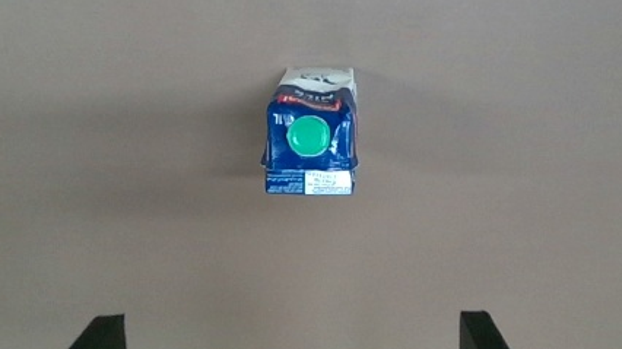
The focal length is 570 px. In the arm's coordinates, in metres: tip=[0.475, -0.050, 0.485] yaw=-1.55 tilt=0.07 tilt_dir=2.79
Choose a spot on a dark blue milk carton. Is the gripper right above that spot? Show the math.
Dark blue milk carton: pixel (308, 158)
Where the gripper would land: (321, 132)
Gap right in the picture ≈ -0.009 m
Gap up in the picture ≈ -0.020 m
Picture right, in the arm's axes = (cos(yaw), sin(yaw)) = (cos(-1.55), sin(-1.55)) = (0.021, -1.000)
Picture up, in the arm's axes = (-sin(yaw), cos(yaw)) = (1.000, 0.021)
Move = gap right × picture right + gap up × picture up = -0.009 × (0.021, -1.000) + (-0.020) × (1.000, 0.021) = (-0.020, 0.009) m
Target = tip + move = (0.475, -0.050) + (-0.020, 0.009) = (0.455, -0.041) m
Length of the move = √((-0.020)² + 0.009²) = 0.022 m
Lined up (within 0.02 m)? 0.022 ≥ 0.02, so no
